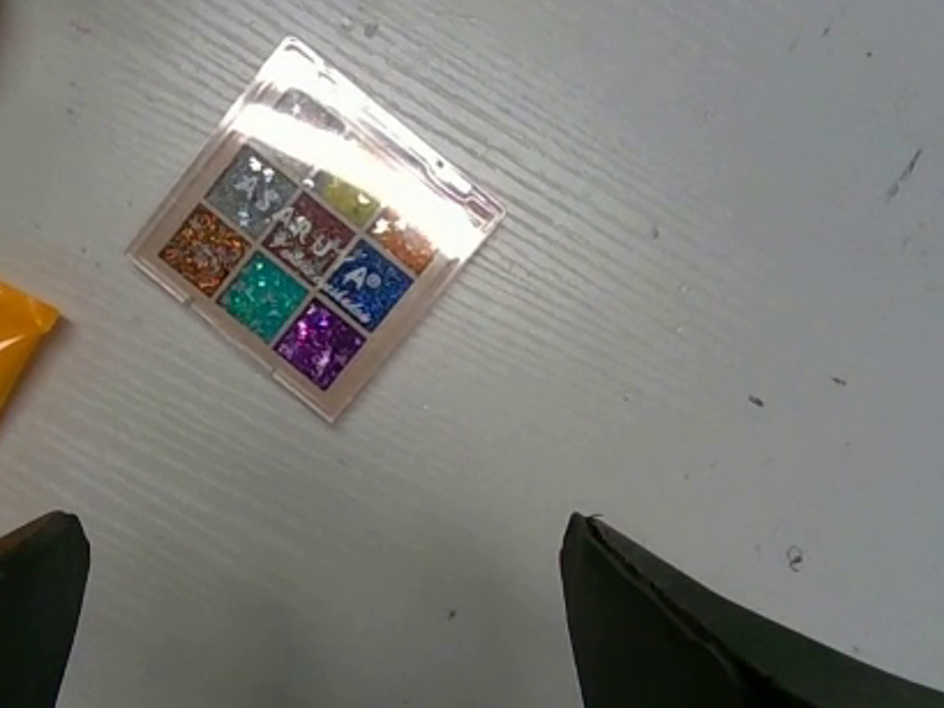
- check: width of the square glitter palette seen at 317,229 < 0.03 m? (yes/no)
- no
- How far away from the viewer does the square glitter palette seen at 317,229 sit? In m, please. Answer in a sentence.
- The estimated depth of the square glitter palette seen at 317,229 from the camera is 0.235 m.
